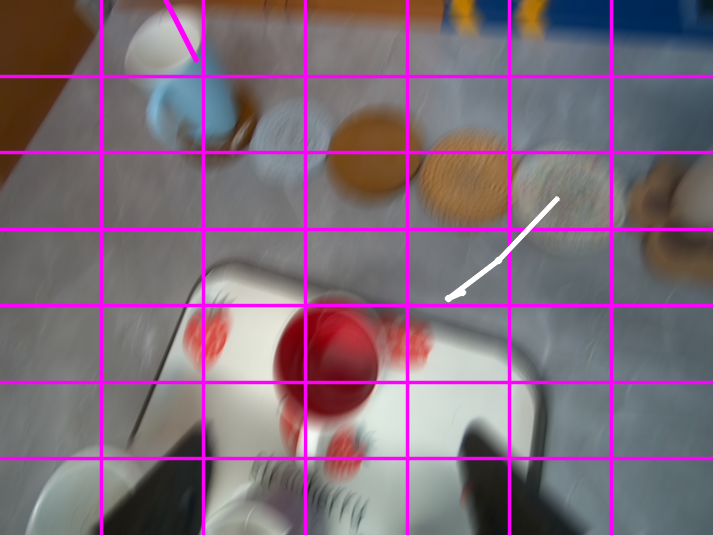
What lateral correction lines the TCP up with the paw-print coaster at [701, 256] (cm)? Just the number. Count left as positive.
-33.0
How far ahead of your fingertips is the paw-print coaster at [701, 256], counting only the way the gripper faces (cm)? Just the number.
18.7
